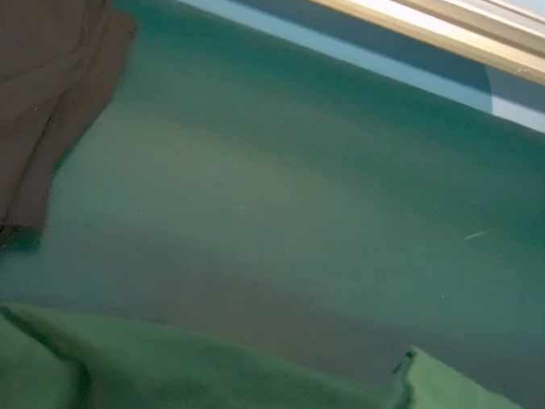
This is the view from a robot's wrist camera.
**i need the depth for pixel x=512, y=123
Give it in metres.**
~0.497 m.

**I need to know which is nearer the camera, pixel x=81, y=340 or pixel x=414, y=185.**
Pixel x=81, y=340.

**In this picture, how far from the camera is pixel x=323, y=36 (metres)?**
~0.446 m.

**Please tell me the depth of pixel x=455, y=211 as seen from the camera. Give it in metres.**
~0.410 m.

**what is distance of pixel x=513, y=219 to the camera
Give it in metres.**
~0.433 m.

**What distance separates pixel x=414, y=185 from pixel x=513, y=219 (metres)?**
~0.081 m.

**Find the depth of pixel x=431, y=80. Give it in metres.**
~0.473 m.

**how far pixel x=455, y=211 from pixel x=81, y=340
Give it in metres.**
~0.282 m.

